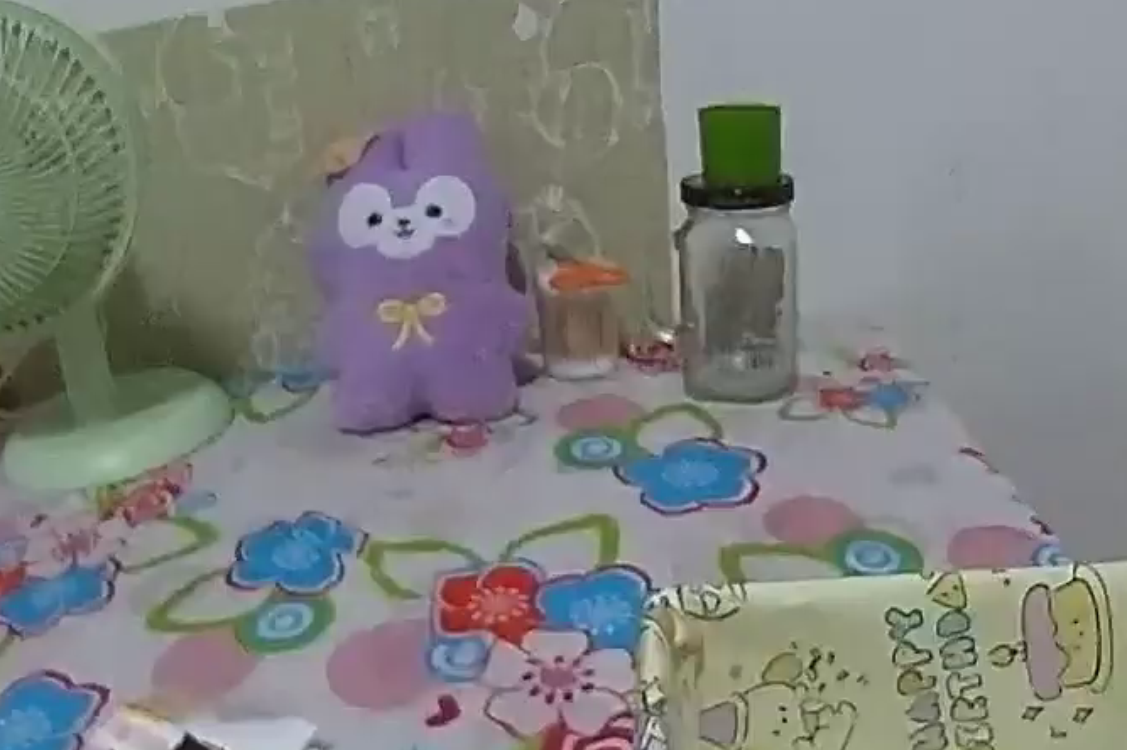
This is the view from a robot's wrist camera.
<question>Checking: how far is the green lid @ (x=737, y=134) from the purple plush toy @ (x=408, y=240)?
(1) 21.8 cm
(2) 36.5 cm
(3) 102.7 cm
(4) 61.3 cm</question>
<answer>1</answer>
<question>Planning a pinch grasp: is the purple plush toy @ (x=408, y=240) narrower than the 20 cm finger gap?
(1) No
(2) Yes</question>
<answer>2</answer>
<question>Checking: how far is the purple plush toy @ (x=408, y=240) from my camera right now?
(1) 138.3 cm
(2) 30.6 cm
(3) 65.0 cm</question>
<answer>3</answer>
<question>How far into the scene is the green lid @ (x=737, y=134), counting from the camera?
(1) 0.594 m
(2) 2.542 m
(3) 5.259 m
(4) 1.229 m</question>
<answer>1</answer>
